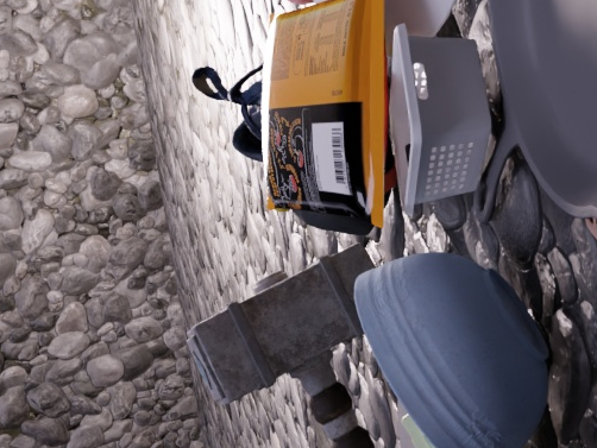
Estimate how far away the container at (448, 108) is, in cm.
69.0
